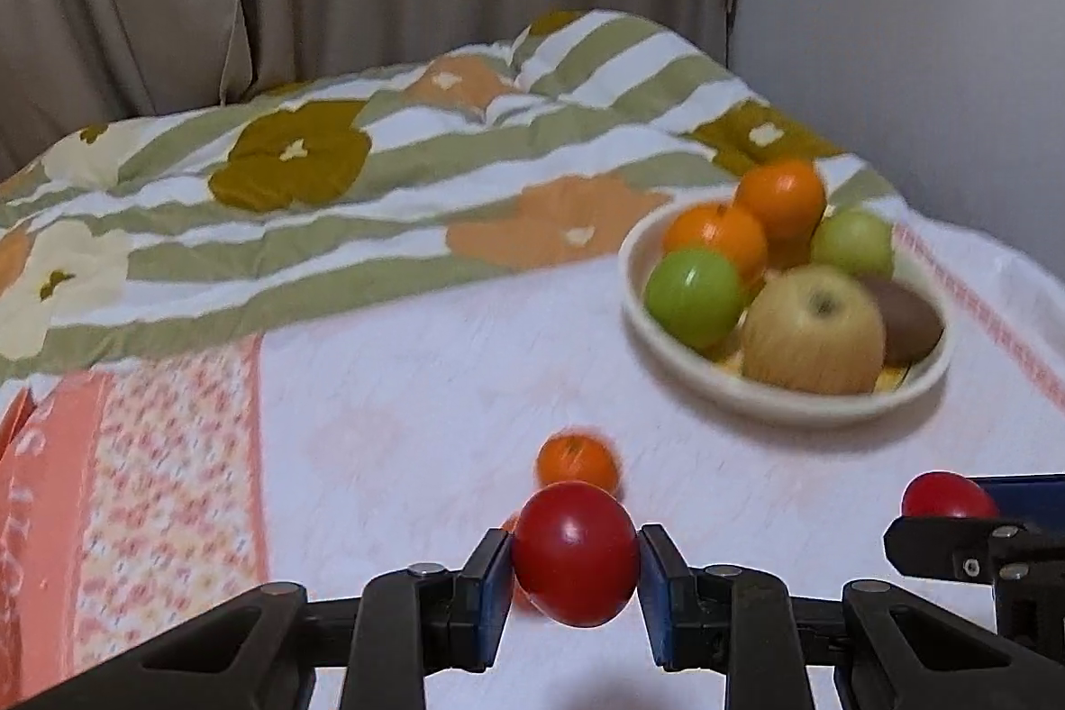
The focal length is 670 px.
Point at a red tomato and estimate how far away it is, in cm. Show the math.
Position in the image: (575, 553)
Edges: (575, 480), (575, 626)
Size in pixels = 626 - 480 = 146 px
Real size ≈ 3.2 cm
Depth = focal length × real size / size in pixels = 670 × 3.2 / 146 = 14.7 cm
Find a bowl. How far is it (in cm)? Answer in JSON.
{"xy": [778, 399], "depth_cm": 30.1}
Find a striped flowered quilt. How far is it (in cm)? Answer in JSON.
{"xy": [299, 199], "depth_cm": 84.7}
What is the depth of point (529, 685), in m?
0.242
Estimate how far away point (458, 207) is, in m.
0.810
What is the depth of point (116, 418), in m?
0.330
